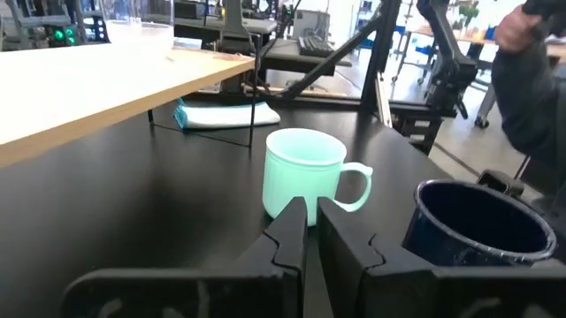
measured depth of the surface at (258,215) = 0.330 meters.
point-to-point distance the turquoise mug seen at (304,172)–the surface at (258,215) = 0.092 meters.
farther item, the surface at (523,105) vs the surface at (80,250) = The surface at (523,105).
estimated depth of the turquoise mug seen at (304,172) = 0.271 meters.
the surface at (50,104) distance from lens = 0.189 meters.
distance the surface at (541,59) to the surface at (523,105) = 0.072 meters.
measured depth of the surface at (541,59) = 0.438 meters.
